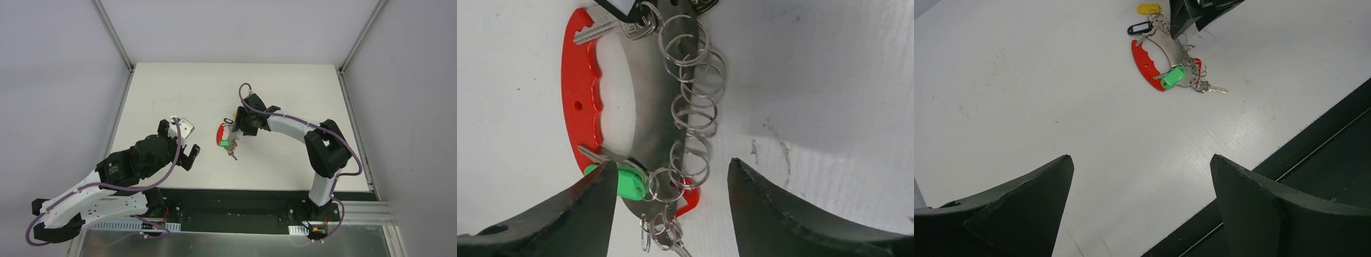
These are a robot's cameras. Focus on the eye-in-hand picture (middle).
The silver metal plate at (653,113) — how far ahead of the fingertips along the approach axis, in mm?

About 45 mm.

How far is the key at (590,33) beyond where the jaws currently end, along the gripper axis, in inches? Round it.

Something like 3 in.

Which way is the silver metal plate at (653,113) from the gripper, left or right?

The answer is left.

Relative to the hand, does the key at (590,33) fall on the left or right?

That's left.

